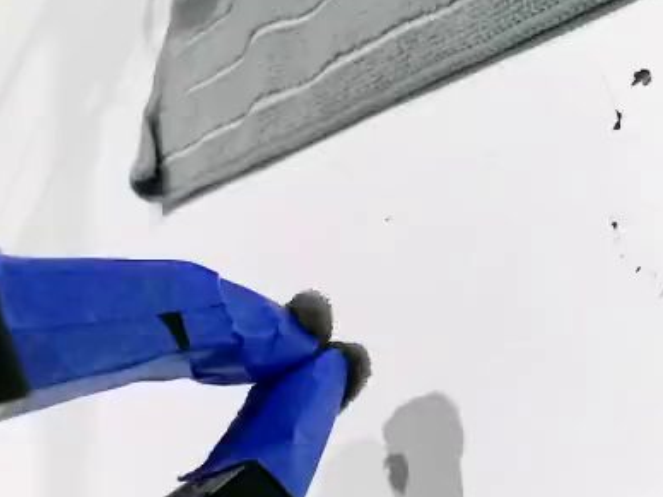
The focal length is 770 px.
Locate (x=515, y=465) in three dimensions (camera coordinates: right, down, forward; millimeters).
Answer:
(32, 39, 133)

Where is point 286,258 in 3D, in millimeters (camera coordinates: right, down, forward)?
(-12, 3, 215)

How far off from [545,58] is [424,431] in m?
0.08

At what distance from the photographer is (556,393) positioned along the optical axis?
132 mm

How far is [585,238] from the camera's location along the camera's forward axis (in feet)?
0.45

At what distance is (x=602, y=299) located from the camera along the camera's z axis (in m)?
0.13

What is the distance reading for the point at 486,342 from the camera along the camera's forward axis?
0.15m

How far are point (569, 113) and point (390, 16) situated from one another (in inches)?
2.99

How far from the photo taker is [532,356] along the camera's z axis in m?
0.14

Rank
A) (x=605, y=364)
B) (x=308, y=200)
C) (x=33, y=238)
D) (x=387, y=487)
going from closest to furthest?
1. (x=605, y=364)
2. (x=387, y=487)
3. (x=308, y=200)
4. (x=33, y=238)

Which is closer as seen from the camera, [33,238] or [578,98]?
[578,98]

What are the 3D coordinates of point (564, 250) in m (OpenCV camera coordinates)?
(0.043, 0.000, 0.141)

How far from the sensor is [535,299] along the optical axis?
14.2cm

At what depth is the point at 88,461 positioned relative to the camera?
26.9 cm

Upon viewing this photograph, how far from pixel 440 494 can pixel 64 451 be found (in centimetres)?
18.6

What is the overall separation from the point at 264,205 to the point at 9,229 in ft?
0.87

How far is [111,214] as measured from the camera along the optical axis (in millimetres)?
331

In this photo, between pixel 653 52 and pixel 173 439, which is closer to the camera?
pixel 653 52

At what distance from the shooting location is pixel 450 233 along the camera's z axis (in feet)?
0.55

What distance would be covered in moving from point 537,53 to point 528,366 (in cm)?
6.9

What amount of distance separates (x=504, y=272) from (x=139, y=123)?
0.757 ft

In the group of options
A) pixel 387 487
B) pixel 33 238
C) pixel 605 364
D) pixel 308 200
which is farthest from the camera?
pixel 33 238

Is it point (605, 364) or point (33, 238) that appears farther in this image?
point (33, 238)
